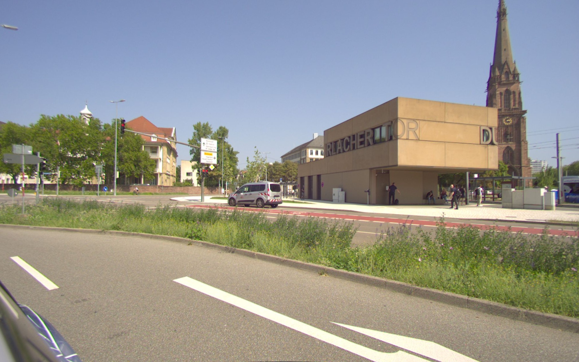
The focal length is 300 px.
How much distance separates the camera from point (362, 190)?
2521 centimetres

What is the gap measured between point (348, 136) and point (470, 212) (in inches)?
469

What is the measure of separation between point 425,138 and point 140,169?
247 feet

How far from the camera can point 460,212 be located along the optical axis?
19.6m

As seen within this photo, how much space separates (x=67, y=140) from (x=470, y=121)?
81214 mm

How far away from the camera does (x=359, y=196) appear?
84.3ft

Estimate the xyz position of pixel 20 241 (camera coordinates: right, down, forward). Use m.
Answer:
(-7.21, 1.64, 8.21)

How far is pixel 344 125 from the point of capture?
28.4 meters

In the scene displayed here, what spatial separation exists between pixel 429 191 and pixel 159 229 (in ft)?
78.1

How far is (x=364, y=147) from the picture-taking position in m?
25.2

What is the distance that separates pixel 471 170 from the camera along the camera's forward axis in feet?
75.4

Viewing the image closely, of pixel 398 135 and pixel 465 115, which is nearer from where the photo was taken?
pixel 398 135

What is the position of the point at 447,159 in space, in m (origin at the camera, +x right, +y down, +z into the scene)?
(11.82, -1.43, 21.85)

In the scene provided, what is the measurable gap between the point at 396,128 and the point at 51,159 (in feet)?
217

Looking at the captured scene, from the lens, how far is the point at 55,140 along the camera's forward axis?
236ft

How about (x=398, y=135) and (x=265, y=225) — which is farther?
(x=398, y=135)

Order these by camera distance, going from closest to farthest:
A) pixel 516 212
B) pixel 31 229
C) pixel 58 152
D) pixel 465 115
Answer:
1. pixel 31 229
2. pixel 516 212
3. pixel 465 115
4. pixel 58 152

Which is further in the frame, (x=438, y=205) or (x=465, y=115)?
(x=438, y=205)

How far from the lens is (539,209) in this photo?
20.1 meters

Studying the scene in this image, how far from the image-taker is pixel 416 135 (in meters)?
21.2

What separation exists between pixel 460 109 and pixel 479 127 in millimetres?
2171

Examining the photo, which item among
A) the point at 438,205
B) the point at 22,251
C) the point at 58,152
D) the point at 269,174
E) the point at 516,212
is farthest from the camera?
the point at 58,152

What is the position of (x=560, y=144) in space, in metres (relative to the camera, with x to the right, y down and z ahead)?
(27.64, -3.51, 30.17)
